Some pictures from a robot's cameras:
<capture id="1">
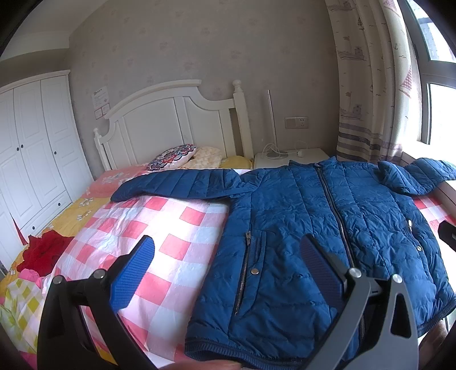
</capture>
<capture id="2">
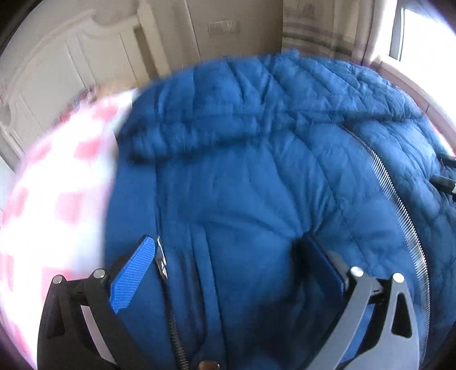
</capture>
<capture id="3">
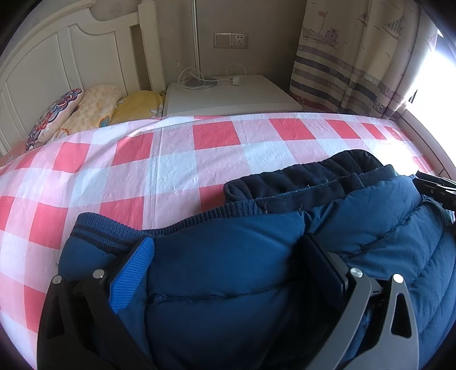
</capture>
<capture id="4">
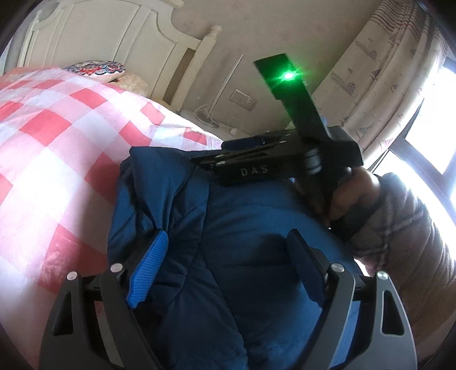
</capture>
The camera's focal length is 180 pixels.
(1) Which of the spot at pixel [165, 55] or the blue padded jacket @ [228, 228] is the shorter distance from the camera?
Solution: The blue padded jacket @ [228, 228]
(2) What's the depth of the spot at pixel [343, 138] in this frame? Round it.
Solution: 12 cm
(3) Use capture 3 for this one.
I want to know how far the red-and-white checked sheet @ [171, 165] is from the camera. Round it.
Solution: 19 cm
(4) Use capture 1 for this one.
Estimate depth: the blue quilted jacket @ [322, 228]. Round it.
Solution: 31 cm
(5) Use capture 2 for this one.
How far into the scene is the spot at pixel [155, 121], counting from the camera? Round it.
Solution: 16 cm
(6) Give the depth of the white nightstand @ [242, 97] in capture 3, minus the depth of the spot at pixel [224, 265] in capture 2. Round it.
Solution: 53 cm
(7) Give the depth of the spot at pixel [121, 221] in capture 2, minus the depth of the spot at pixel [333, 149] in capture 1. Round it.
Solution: -104 cm
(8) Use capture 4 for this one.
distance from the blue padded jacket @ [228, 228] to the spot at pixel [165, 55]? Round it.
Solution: 102 cm
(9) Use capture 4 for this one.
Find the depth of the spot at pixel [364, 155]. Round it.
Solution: 58 cm
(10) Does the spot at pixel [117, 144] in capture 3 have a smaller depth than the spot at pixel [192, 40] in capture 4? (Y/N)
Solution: Y
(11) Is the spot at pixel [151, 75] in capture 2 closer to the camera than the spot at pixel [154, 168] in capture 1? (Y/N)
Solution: Y
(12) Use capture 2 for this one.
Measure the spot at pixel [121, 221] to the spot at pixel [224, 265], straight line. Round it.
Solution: 9 cm
